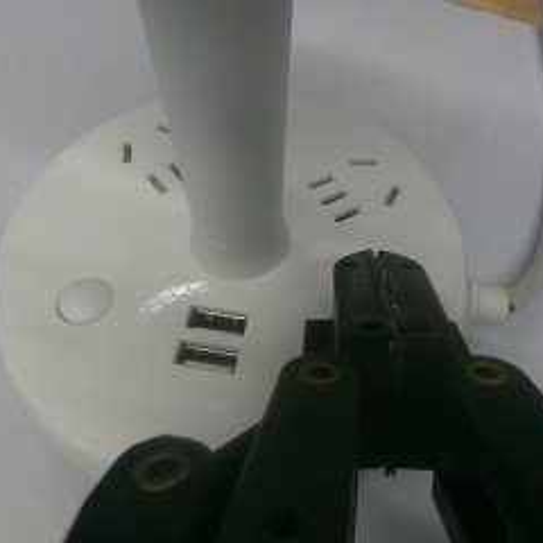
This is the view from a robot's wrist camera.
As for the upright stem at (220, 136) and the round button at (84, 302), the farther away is the round button.
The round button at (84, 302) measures 1.2 cm across.
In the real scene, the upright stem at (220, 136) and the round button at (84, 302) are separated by 5.5 cm, point to point.
